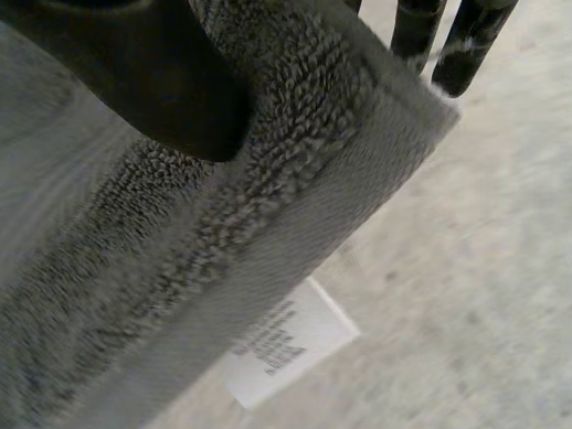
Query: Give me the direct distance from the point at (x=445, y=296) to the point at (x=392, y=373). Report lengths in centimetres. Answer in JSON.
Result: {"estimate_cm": 10.4}
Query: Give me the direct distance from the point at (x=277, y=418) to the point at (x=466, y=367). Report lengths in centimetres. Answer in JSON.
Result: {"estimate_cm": 21.2}
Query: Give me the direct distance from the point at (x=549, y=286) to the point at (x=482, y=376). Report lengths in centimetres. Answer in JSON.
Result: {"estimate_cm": 12.7}
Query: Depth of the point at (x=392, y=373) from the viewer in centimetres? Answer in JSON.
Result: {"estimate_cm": 48.4}
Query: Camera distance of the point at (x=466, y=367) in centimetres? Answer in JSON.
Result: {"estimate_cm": 48.3}
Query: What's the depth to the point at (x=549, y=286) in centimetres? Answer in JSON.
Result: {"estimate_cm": 49.3}
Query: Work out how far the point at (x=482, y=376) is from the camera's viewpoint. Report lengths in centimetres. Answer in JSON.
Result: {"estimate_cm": 48.1}
